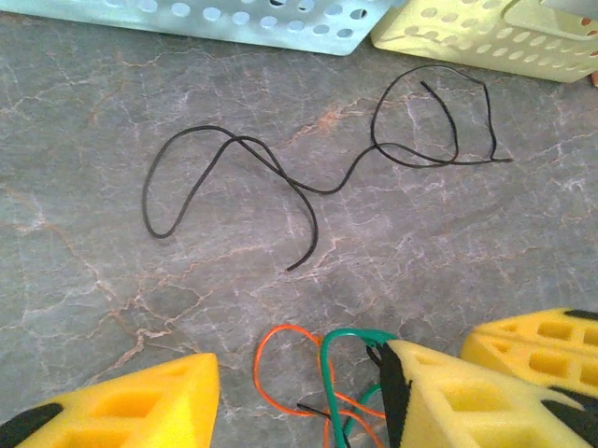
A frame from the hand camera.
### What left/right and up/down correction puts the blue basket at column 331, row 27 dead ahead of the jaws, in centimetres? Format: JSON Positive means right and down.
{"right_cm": 1.6, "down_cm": -8.2}

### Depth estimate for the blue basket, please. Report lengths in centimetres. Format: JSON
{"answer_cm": 19.8}

